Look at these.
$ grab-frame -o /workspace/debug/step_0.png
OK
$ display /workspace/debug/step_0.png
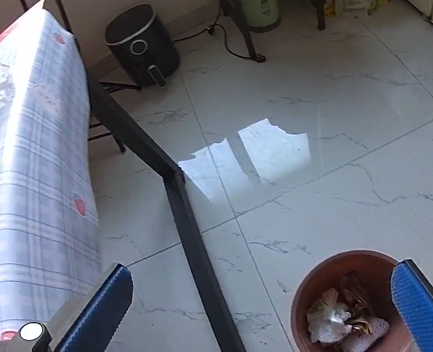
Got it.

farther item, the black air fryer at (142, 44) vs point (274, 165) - the black air fryer at (142, 44)
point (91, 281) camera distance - 325 mm
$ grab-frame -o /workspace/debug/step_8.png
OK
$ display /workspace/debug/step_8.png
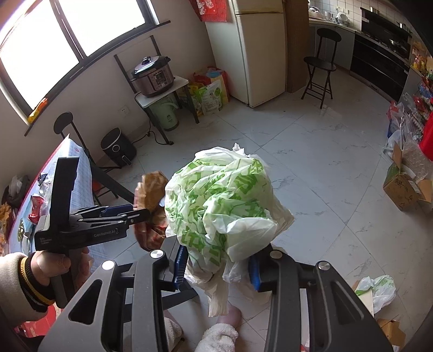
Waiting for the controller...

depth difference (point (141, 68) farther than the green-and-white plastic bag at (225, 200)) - 758 mm
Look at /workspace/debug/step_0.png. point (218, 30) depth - 1373 mm
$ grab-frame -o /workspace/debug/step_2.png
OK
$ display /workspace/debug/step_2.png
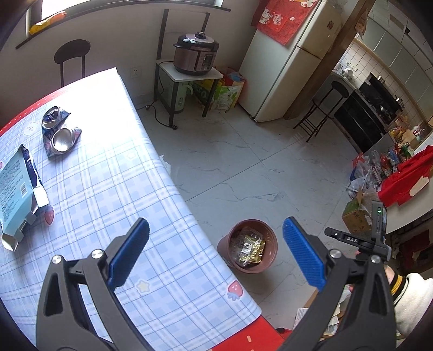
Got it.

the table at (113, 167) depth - 215 mm
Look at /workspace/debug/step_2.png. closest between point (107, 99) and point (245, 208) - point (107, 99)
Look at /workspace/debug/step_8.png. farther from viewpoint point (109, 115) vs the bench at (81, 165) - point (109, 115)
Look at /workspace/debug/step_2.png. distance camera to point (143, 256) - 171 mm
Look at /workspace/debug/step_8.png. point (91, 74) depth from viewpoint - 836 mm
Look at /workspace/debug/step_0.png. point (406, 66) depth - 989 mm
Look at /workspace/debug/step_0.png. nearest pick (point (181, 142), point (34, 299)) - point (34, 299)
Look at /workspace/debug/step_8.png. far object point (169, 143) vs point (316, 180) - point (169, 143)
